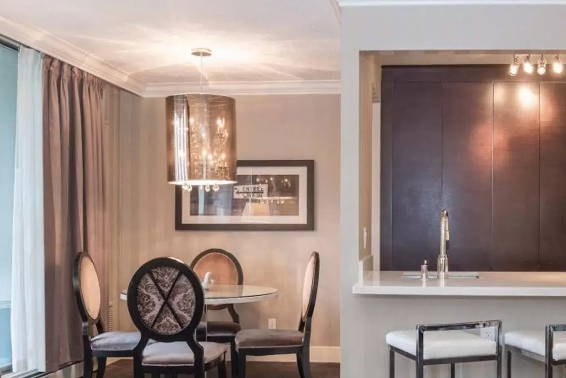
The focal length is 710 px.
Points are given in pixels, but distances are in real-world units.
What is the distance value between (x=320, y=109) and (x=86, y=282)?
8.11 feet

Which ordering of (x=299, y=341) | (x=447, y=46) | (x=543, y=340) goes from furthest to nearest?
(x=299, y=341)
(x=447, y=46)
(x=543, y=340)

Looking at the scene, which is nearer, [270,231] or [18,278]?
[18,278]

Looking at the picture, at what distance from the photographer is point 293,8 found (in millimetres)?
4211

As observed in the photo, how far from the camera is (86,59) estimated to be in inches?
224

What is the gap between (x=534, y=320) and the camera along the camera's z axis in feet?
11.6

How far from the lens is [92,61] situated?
576 centimetres

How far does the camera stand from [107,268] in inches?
247

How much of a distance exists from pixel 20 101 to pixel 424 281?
121 inches

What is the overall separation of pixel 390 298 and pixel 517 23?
5.18ft

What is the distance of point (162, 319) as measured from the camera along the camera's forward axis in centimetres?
433

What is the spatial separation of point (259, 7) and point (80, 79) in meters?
2.06

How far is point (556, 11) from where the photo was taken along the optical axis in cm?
355

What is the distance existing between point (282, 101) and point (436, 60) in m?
1.63

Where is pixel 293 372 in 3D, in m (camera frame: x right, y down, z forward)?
(0.09, 1.54, 5.90)

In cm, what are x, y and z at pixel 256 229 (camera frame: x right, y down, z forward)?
(-21, 37, 638)

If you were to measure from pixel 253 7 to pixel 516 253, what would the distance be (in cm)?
265

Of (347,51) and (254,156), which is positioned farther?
(254,156)

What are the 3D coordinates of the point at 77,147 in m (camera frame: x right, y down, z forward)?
(-1.50, -0.30, 5.65)

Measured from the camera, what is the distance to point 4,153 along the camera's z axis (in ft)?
16.7

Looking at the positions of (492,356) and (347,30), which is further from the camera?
(347,30)

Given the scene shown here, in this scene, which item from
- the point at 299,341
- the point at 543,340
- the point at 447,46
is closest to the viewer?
the point at 543,340

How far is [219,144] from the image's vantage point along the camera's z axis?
15.9ft
